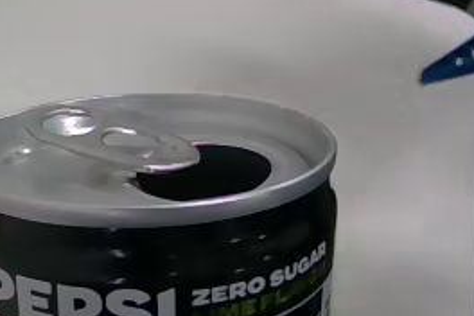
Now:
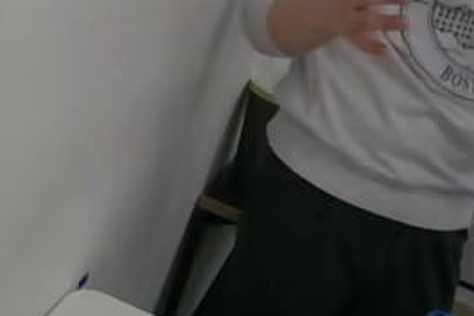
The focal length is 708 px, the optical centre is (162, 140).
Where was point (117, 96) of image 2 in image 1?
out of view
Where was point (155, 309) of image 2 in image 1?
out of view
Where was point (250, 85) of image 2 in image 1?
out of view
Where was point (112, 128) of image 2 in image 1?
out of view
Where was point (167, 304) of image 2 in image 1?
out of view
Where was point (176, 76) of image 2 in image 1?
out of view
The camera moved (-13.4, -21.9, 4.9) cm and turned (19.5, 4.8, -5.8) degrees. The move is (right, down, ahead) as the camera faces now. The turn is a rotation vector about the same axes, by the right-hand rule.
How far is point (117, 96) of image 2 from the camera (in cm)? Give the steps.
In image 1: out of view, so can't triangulate
Estimated depth: about 81.5 cm
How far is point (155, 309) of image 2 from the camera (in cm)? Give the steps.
In image 1: out of view, so can't triangulate
Estimated depth: about 147.7 cm
